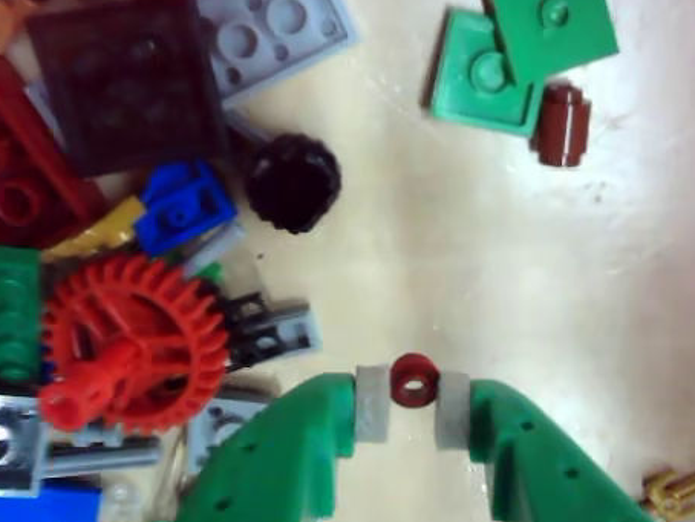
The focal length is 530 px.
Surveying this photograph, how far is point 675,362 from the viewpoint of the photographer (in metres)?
0.113

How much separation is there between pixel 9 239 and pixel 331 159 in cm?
5.8

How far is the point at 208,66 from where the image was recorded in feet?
0.278

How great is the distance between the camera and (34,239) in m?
0.093

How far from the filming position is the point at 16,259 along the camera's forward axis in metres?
0.090

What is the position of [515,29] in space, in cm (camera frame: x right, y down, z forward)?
(2.8, -3.8, 8.8)

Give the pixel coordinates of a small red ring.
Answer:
[412,378]

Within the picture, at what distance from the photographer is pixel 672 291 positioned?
10.7 cm

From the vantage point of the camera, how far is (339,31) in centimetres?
8.8

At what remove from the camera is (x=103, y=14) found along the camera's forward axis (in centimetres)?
8.2

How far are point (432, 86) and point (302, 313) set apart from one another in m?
0.050

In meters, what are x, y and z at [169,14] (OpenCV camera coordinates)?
(-0.027, -0.038, 0.081)

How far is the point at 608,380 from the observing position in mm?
115

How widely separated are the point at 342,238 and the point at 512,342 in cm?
4.3
